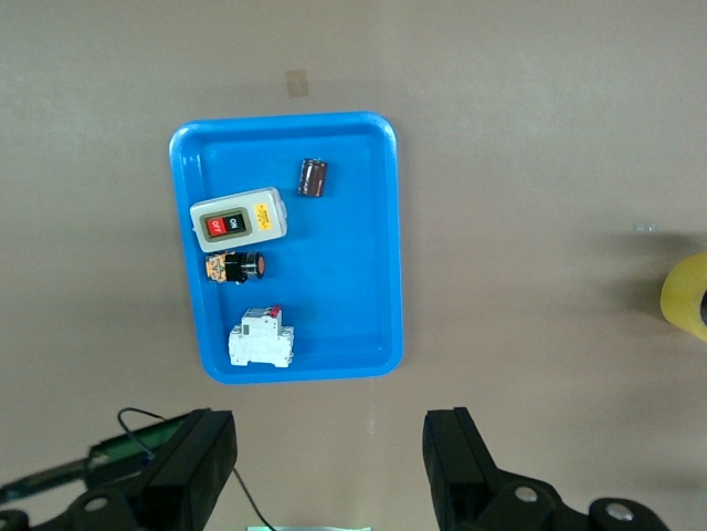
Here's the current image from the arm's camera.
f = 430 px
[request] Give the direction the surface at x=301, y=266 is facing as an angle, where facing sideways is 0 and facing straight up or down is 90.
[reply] 90 deg
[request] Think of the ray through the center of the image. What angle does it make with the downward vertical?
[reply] 14 deg
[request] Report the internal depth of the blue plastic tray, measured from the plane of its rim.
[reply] 1.2 inches
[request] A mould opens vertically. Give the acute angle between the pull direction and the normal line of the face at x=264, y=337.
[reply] 2 deg
